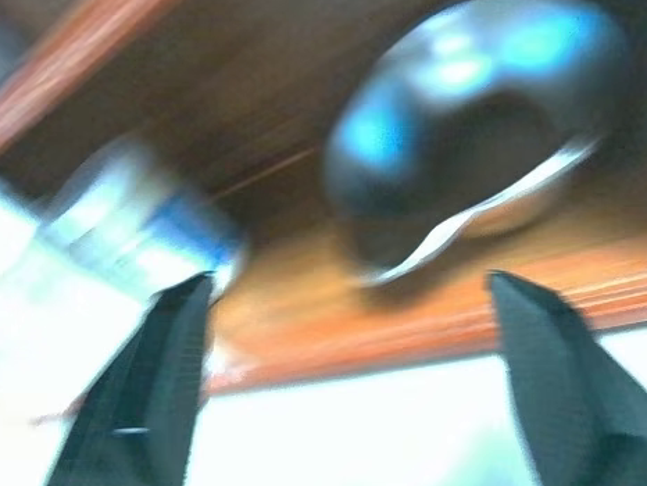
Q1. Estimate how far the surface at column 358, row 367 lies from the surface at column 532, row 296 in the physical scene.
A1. ~14.1 cm

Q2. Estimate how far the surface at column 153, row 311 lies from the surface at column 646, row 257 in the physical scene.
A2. ~16.0 cm

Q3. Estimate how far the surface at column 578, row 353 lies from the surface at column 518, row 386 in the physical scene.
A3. ~1.8 cm

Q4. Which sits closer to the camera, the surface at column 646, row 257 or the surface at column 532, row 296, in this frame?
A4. the surface at column 532, row 296

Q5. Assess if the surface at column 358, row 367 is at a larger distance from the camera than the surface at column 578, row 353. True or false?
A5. true

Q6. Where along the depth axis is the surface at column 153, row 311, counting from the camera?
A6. ~9.3 cm

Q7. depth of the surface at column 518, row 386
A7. ~9.9 cm

